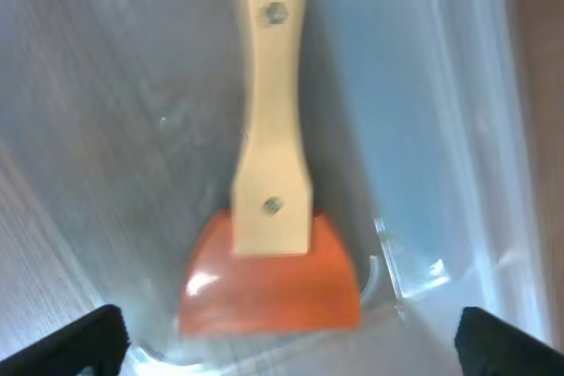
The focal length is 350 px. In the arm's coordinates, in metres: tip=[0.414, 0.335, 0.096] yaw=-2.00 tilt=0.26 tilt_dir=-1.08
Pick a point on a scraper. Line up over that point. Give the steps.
Scraper: pixel (272, 217)
Spot straight below the gripper: (261, 228)
Error right in the image: about 0.005 m
Error up in the image: about 0.006 m
Image right, in the arm's axes = (cos(yaw), sin(yaw)) = (cos(-2.00), sin(-2.00)) = (-0.416, -0.909)
Image up, in the arm's axes = (-sin(yaw), cos(yaw)) = (0.909, -0.416)
Move = error right * image right + error up * image up = 0.005 * (-0.416, -0.909) + 0.006 * (0.909, -0.416) = (0.003, -0.007) m
Goal = tip + move = (0.414, 0.335) + (0.003, -0.007) = (0.417, 0.328) m
Distance to move = sqrt(0.003^2 + (-0.007)^2) = 0.008 m
Lined up before moving (within 0.02 m)? 0.008 < 0.02, so yes
